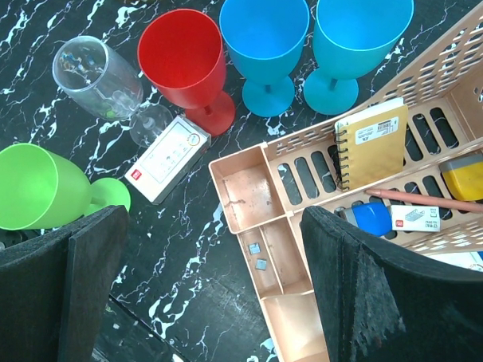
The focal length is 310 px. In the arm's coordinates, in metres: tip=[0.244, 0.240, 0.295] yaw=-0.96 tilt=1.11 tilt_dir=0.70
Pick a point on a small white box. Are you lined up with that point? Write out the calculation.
Small white box: at (411, 218)
Where the gripper would land if lowered vertically: (249, 231)
Error right in the image ≈ 0.190 m
Error up in the image ≈ 0.015 m
Image right, in the arm's axes = (cos(yaw), sin(yaw)) = (cos(-0.96), sin(-0.96)) = (0.574, -0.819)
Image up, in the arm's axes = (-sin(yaw), cos(yaw)) = (0.819, 0.574)
Move = error right × image right + error up × image up = 0.190 × (0.574, -0.819) + 0.015 × (0.819, 0.574) = (0.121, -0.147) m
Goal = tip + move = (0.244, 0.240) + (0.121, -0.147) = (0.365, 0.093) m
Distance to move = √(0.121² + (-0.147)²) = 0.190 m
Lined up (within 0.02 m)? 0.190 ≥ 0.02, so no
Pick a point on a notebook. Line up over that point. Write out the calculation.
Notebook: at (370, 135)
Where the gripper would land if lowered vertically: (249, 231)
Error right in the image ≈ 0.137 m
Error up in the image ≈ 0.105 m
Image right, in the arm's axes = (cos(yaw), sin(yaw)) = (cos(-0.96), sin(-0.96)) = (0.574, -0.819)
Image up, in the arm's axes = (-sin(yaw), cos(yaw)) = (0.819, 0.574)
Move = error right × image right + error up × image up = 0.137 × (0.574, -0.819) + 0.105 × (0.819, 0.574) = (0.165, -0.052) m
Goal = tip + move = (0.244, 0.240) + (0.165, -0.052) = (0.409, 0.188) m
Distance to move = √(0.165² + (-0.052)²) = 0.173 m
Lined up before the move (within 0.02 m)? 0.173 ≥ 0.02, so no
